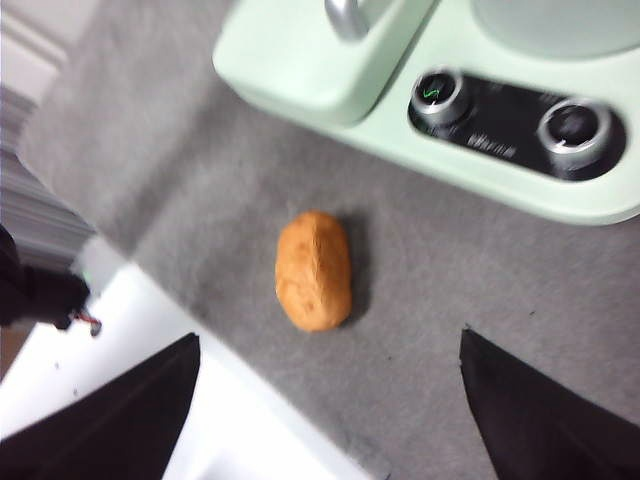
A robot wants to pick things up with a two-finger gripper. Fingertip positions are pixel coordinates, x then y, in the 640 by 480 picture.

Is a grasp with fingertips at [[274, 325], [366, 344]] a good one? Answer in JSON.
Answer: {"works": false, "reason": "slips"}

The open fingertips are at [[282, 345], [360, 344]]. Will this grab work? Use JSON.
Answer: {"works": false, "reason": "slips"}

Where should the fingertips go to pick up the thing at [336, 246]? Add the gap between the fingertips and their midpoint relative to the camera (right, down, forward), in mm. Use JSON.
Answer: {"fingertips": [[275, 308], [367, 283]], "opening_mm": 84, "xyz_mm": [-7, 45, 351]}

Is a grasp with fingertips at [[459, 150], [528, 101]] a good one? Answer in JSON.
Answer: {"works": false, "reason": "misses"}

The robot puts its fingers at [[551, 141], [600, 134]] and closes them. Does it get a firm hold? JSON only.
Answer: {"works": false, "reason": "too_narrow"}

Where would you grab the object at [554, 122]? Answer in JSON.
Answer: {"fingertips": [[521, 145], [634, 130]]}

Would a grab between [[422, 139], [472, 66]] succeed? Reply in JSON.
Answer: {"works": true}

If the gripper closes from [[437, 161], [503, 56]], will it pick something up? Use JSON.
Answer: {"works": false, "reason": "slips"}

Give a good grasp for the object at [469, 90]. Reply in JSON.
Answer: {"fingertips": [[416, 135], [461, 64]]}

